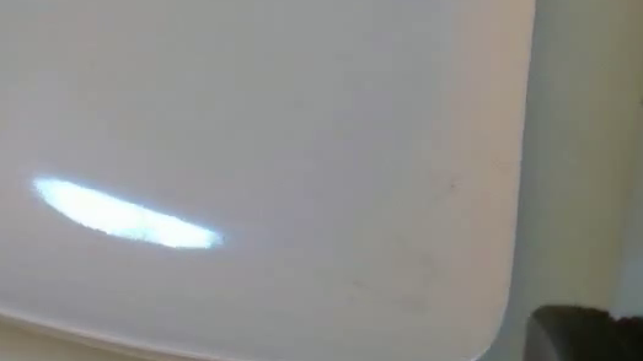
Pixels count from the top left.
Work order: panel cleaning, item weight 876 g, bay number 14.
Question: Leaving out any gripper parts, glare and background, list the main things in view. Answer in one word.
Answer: Panel

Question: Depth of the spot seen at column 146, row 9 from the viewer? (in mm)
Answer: 323 mm

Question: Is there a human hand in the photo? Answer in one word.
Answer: No

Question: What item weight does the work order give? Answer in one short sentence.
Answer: The item weight is 876 g.

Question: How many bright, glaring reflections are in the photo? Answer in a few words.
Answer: One bright reflection

